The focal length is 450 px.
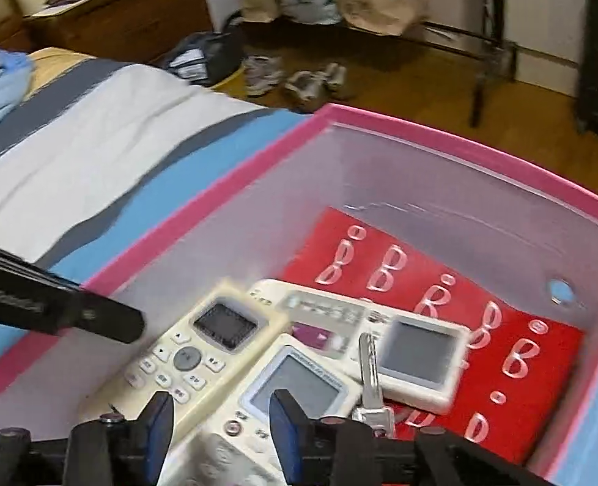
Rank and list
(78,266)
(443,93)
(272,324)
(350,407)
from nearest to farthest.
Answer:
(350,407), (272,324), (78,266), (443,93)

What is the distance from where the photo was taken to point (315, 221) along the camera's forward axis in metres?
0.324

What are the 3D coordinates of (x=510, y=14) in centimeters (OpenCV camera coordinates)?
(72.0, -75.7, 124.7)

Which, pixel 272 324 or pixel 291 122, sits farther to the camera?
pixel 291 122

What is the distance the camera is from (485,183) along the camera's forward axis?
24.5 centimetres

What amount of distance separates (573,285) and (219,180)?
21.4cm

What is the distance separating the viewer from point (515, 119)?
123.5 centimetres

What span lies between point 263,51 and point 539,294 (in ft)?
5.194

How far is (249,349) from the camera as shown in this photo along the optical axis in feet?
0.781

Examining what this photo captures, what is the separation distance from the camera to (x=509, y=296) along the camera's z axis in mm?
272

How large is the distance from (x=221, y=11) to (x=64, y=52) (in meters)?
0.920

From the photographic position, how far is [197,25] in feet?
3.670

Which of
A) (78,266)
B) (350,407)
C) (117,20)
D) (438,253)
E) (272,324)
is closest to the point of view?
(350,407)

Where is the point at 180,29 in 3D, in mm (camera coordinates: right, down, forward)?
(-285, -572, 1082)

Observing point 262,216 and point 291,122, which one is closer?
point 262,216

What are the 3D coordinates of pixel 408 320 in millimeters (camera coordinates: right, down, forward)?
(65, 44, 260)

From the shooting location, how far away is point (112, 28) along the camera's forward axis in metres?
0.930

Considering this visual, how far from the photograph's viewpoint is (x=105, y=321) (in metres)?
0.198

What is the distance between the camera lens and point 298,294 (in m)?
0.286

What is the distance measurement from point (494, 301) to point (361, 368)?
0.335 ft

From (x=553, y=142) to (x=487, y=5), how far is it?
1.819ft

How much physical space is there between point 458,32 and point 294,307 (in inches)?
58.05

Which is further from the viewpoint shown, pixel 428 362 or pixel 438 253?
pixel 438 253
